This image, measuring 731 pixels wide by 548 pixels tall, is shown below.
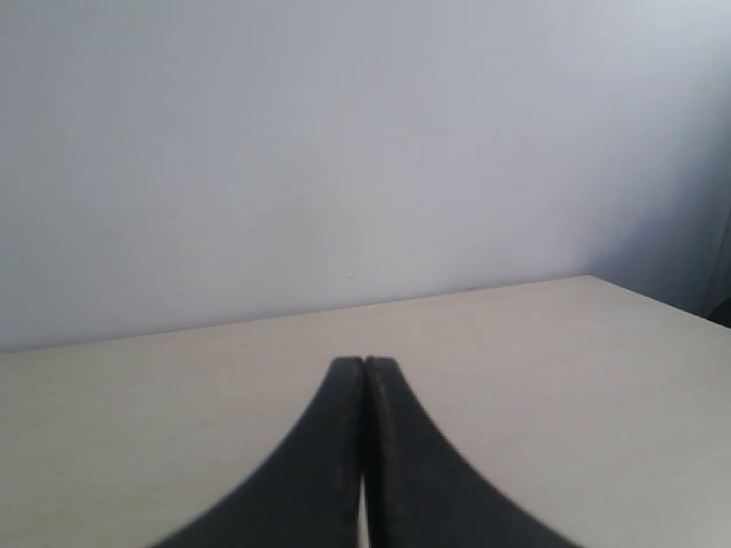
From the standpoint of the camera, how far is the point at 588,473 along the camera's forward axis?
0.507 meters

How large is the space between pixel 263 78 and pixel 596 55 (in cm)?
52.3

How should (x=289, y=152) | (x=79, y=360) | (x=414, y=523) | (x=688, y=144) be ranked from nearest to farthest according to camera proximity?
(x=414, y=523) < (x=79, y=360) < (x=289, y=152) < (x=688, y=144)

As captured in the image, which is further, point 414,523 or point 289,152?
point 289,152

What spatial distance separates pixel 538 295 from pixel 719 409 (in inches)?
13.86

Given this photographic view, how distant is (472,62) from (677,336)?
50.3cm

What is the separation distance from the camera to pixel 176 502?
1.403 ft

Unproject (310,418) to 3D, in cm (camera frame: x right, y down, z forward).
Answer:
(-0.8, 2.7, 8.9)

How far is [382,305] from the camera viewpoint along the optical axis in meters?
0.846

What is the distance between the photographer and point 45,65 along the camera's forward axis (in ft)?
1.853

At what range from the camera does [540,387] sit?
65.1 centimetres

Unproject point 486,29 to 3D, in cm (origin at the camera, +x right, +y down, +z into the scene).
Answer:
(16.6, -29.6, 76.3)

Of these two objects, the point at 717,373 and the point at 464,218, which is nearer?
the point at 717,373

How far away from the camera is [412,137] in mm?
776

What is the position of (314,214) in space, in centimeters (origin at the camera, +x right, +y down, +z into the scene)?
(-6.5, -4.6, 75.1)

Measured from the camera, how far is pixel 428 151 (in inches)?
31.30

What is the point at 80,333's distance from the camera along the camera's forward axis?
0.667m

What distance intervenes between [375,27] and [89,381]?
1.693ft

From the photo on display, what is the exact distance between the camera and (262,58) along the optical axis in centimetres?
65.0

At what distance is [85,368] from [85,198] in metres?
0.184

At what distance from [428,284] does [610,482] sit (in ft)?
1.425

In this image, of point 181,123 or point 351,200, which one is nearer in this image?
point 181,123

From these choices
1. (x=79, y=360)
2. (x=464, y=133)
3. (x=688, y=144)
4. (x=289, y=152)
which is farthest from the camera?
(x=688, y=144)
